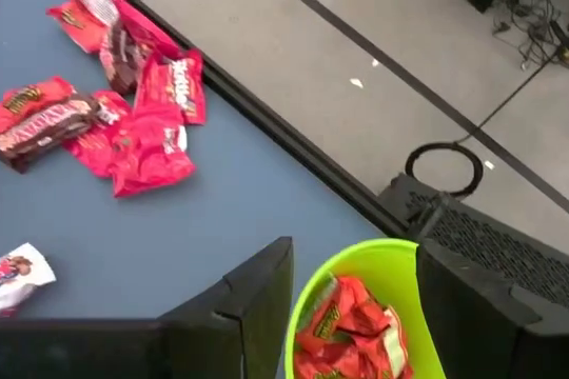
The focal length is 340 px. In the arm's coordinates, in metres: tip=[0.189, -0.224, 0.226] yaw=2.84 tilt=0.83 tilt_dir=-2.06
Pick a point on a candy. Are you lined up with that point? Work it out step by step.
Candy: pixel (20, 273)
Where the gripper would land if lowered straight down: (305, 300)
Gap right in the picture ≈ -0.204 m
Gap up in the picture ≈ 0.023 m
Picture right, in the arm's axes = (cos(yaw), sin(yaw)) = (cos(2.84), sin(2.84)) = (-0.955, 0.297)
Picture up, in the arm's axes = (-sin(yaw), cos(yaw)) = (-0.297, -0.955)
Move = gap right × picture right + gap up × picture up = -0.204 × (-0.955, 0.297) + 0.023 × (-0.297, -0.955) = (0.188, -0.083) m
New position = tip + move = (0.189, -0.224) + (0.188, -0.083) = (0.377, -0.307) m
Length of the move = √(0.188² + (-0.083)²) = 0.206 m
Lined up (within 0.02 m)? 0.206 ≥ 0.02, so no
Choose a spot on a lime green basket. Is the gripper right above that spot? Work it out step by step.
Lime green basket: pixel (378, 259)
Where the gripper would land if lowered straight down: (305, 300)
Gap right in the picture ≈ 0.061 m
Gap up in the picture ≈ 0.037 m
Picture right, in the arm's axes = (cos(yaw), sin(yaw)) = (cos(2.84), sin(2.84)) = (-0.955, 0.297)
Picture up, in the arm's axes = (-sin(yaw), cos(yaw)) = (-0.297, -0.955)
Move = gap right × picture right + gap up × picture up = 0.061 × (-0.955, 0.297) + 0.037 × (-0.297, -0.955) = (-0.069, -0.017) m
New position = tip + move = (0.189, -0.224) + (-0.069, -0.017) = (0.120, -0.241) m
Length of the move = √((-0.069)² + (-0.017)²) = 0.071 m
Lined up (within 0.02 m)? 0.071 ≥ 0.02, so no
